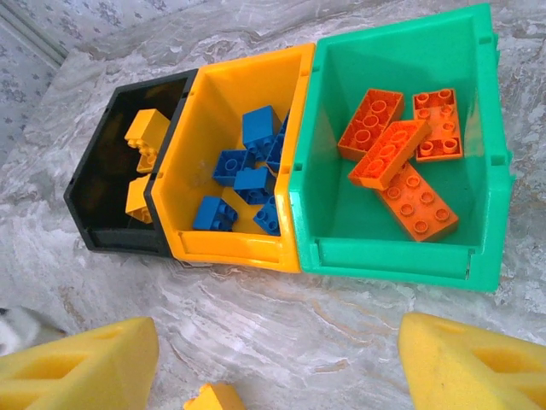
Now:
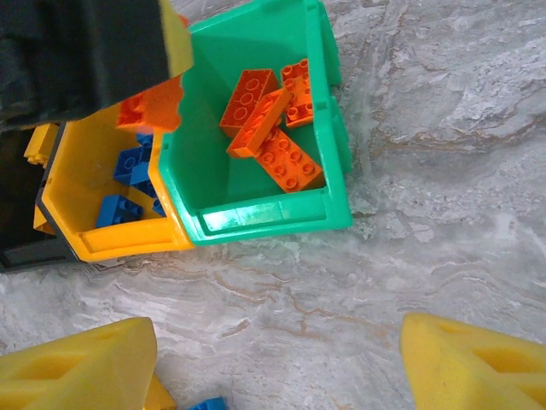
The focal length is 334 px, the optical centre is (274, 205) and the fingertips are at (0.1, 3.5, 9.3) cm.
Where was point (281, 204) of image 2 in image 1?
[415, 252]
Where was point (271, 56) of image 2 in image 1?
[406, 80]
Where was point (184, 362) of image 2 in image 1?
[269, 387]
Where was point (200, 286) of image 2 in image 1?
[294, 310]
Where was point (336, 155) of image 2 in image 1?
[505, 216]
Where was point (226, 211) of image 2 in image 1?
[348, 245]
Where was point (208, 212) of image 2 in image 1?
[328, 242]
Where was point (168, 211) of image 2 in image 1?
[286, 233]
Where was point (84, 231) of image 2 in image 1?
[183, 230]
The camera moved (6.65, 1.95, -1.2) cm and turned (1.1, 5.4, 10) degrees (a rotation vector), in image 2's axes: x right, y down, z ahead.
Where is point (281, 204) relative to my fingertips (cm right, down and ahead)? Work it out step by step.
In image 1: (415, 252)
Lens distortion: small
Without the rotation = (415, 252) rotated by (-1.1, -5.4, -10) degrees = (386, 235)
Parallax in x = 386 - 281 = 105 px
Pixels from centre = 386 - 274 = 112 px
Depth = (focal length * move right - pixels from centre * move ahead) / parallax = (334 * 6.65 - 112 * (-1.2)) / 105 = (2221.1 - (-134.4)) / 105 = 2355.5 / 105 = 22.4 cm
Right of the camera = (x - centre x) * depth / focal length = (281 - 274) * 22.4 / 334 = 0.5 cm
Down from the camera = (y - centre y) * depth / focal length = (204 - 205) * 22.4 / 334 = -0.1 cm
Offset = (right, down, depth) - fingertips = (0.5, -0.1, 22.4) - (0.1, 3.5, 9.3) = (0.4, -3.6, 13.1) cm
Between the fingers? no
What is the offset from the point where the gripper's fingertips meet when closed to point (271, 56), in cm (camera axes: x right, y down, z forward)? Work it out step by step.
In image 1: (406, 80)
Lens distortion: small
Without the rotation = (406, 80) rotated by (-1.1, -5.4, -10) degrees = (348, 73)
Parallax in x = 348 - 271 = 77 px
Pixels from centre = 348 - 274 = 74 px
Depth = (focal length * move right - pixels from centre * move ahead) / parallax = (334 * 6.65 - 74 * (-1.2)) / 77 = (2221.1 - (-88.8)) / 77 = 2309.9 / 77 = 30.0 cm
Right of the camera = (x - centre x) * depth / focal length = (271 - 274) * 30.0 / 334 = -0.3 cm
Down from the camera = (y - centre y) * depth / focal length = (56 - 205) * 30.0 / 334 = -13.4 cm
Offset = (right, down, depth) - fingertips = (-0.3, -13.4, 30.0) - (0.1, 3.5, 9.3) = (-0.4, -16.9, 20.7) cm
Between the fingers? no
